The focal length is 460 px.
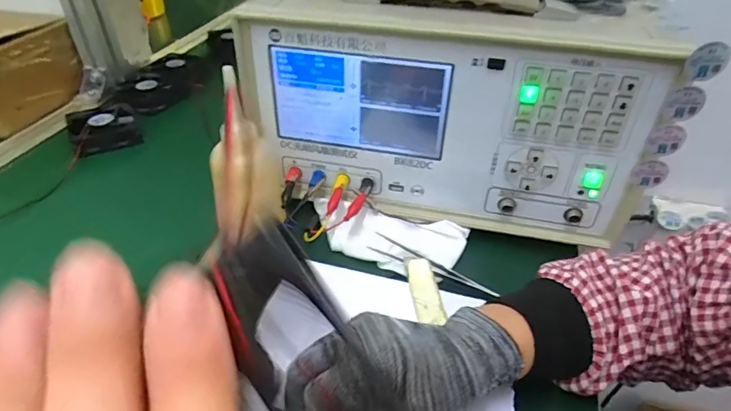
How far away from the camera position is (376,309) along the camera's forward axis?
0.406m

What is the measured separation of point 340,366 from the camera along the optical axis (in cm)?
25.4

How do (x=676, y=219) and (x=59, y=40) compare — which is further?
(x=59, y=40)

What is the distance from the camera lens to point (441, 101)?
390 millimetres

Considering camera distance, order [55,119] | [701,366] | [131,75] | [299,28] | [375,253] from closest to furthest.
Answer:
1. [701,366]
2. [299,28]
3. [375,253]
4. [55,119]
5. [131,75]

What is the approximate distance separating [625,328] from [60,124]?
655 mm

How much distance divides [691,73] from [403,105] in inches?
8.21

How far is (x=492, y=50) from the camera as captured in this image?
0.349 metres

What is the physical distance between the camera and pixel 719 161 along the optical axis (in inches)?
21.48

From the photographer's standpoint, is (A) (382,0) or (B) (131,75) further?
(B) (131,75)

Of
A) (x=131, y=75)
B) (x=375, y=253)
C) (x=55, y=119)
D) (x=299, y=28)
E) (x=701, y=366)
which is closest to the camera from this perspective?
(x=701, y=366)

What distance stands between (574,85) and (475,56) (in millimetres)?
78

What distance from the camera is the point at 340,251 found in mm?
434

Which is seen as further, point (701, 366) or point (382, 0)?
point (382, 0)

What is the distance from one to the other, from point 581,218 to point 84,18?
0.676 m

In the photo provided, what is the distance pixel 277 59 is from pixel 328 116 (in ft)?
0.216

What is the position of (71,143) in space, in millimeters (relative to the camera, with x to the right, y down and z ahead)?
(-361, -77, 569)

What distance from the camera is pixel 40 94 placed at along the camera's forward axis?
0.616 metres

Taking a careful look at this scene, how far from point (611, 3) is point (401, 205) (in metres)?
0.256

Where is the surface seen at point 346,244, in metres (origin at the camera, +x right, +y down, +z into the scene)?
(-0.018, 0.036, 0.435)

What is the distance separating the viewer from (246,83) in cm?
42.1

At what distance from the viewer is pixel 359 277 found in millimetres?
401

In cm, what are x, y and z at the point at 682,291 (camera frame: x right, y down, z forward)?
(22.2, 6.0, 32.5)
